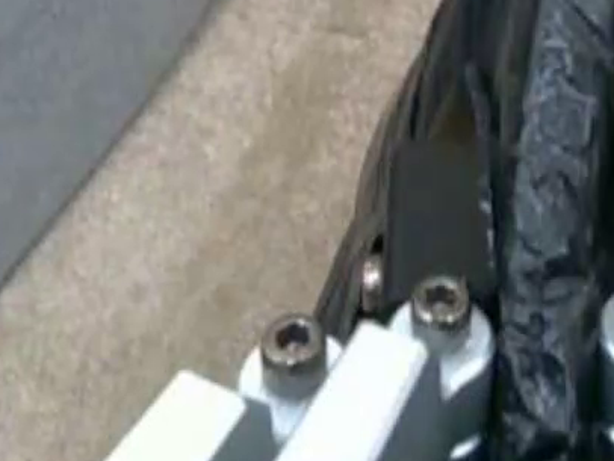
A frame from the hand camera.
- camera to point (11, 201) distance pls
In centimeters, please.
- Approximately 46.7 cm.
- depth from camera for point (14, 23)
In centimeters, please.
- Approximately 41.4 cm.
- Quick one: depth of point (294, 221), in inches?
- Approximately 19.6 in.
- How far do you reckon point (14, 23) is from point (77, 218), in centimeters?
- Approximately 12.4 cm.
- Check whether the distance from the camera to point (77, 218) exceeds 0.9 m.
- No.
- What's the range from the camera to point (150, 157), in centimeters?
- Approximately 53.2 cm.
